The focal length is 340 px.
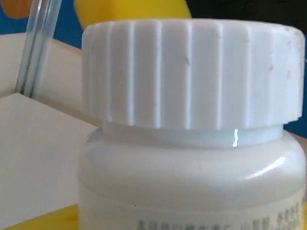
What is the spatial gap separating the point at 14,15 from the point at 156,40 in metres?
0.702

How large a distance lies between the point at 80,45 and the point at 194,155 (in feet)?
2.385

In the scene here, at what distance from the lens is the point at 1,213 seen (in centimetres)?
43.0

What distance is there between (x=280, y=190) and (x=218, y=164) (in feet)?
0.038

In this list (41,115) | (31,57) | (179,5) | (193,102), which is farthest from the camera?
(31,57)

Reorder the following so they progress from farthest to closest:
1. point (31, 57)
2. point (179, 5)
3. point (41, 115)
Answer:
point (31, 57)
point (41, 115)
point (179, 5)

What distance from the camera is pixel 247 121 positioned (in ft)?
0.161

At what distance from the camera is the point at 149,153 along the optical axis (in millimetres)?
51

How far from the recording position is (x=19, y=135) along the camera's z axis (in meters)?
0.598

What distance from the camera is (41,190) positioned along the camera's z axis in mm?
487

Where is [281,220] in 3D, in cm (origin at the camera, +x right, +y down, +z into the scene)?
(2.0, 1.7, 5.2)

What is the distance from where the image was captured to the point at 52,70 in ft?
2.532

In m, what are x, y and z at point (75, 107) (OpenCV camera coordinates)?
(-0.177, -0.019, 0.779)

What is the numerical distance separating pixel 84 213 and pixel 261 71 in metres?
0.038

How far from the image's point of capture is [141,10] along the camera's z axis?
0.388ft

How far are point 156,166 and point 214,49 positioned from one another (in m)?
0.019

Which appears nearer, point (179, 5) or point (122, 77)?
point (122, 77)

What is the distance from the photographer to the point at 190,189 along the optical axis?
0.048 meters

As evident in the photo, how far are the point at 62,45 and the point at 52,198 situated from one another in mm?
386

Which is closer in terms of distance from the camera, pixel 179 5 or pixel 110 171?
pixel 110 171

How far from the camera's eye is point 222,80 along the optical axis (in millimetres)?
47

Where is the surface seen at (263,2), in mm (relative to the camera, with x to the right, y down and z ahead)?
(48, -49, 140)
